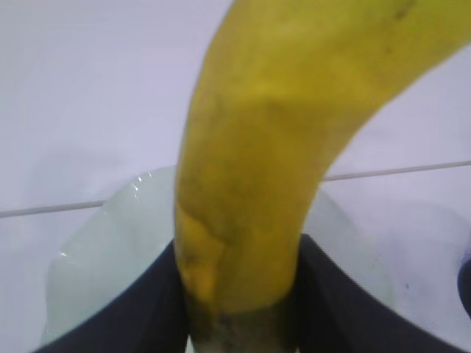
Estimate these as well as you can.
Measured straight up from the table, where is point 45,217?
about 0.000m

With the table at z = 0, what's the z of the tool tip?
about 0.168m

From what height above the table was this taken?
about 0.281m

